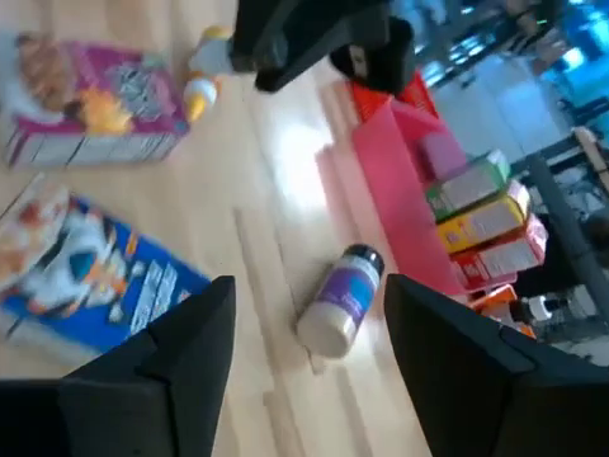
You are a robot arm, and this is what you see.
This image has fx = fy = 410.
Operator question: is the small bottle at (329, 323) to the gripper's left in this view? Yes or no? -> No.
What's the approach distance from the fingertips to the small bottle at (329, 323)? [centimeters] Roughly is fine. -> 19cm.
